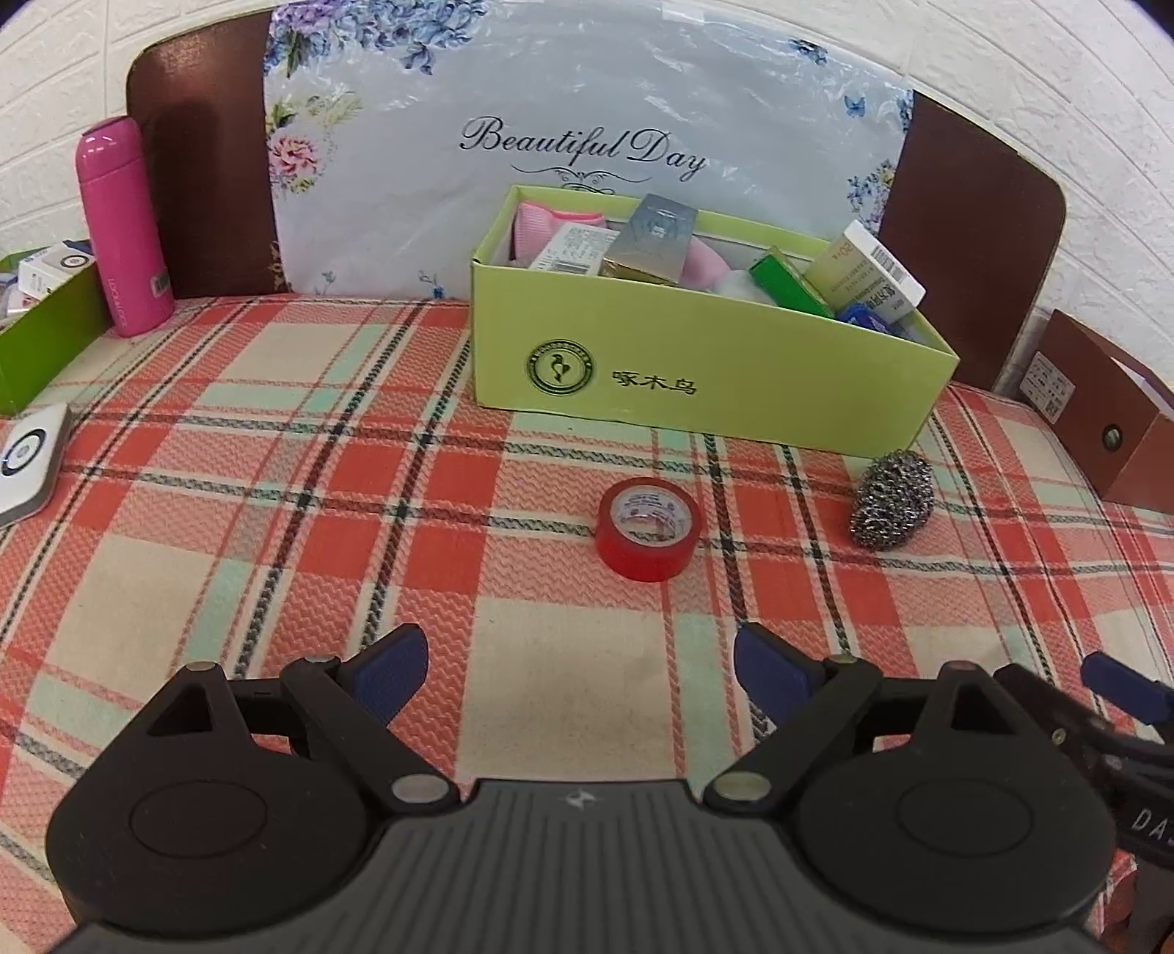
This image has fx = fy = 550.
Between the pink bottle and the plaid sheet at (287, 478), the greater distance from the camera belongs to the pink bottle.
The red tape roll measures 0.044 m across.
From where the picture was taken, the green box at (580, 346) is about 0.272 m away.
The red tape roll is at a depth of 0.236 m.
